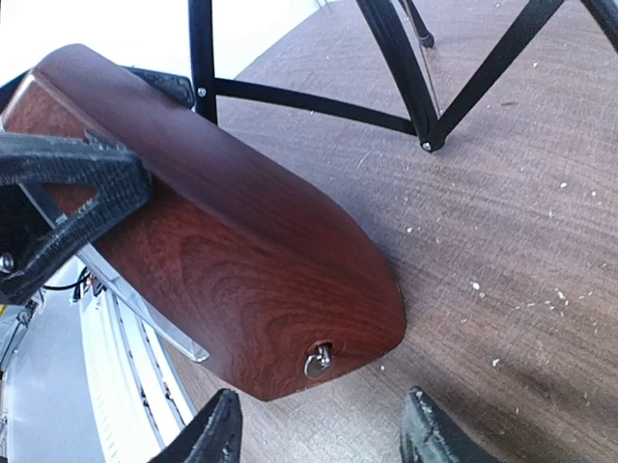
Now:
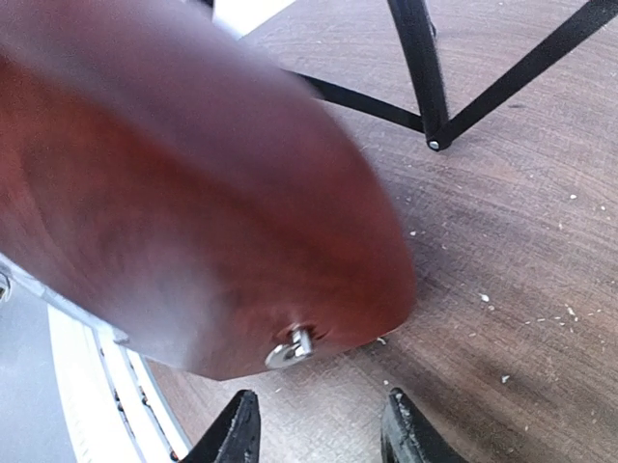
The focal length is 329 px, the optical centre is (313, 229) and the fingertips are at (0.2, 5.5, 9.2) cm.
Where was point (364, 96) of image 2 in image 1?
[362, 109]
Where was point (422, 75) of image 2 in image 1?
[406, 83]
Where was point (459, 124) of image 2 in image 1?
[447, 124]
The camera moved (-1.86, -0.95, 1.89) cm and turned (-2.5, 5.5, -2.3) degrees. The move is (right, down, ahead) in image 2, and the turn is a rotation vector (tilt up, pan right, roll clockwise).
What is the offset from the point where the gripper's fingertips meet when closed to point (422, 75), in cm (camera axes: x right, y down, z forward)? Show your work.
Same point in image 1: (406, 83)
Lens distortion: noticeable, but triangulation still works here
With the camera's turn undone = (406, 83) rotated by (2.5, -5.5, 2.3) degrees = (380, 72)
Parallax in x = 380 - 422 = -42 px
Pixels from centre = 380 - 313 = 67 px
Depth = (focal length * move right - pixels from centre * move ahead) / parallax = (329 * (-1.86) - 67 * 1.89) / (-42) = (-611.94 - 126.63) / (-42) = -738.57 / (-42) = 17.6 cm
Right of the camera ~ 6.6 cm
Down from the camera ~ -9.3 cm
Offset = (right, down, depth) - fingertips = (6.6, -9.3, 17.6) - (0.2, 5.5, 9.2) = (6.4, -14.8, 8.4) cm
Would closing now pinch that exact spot? no
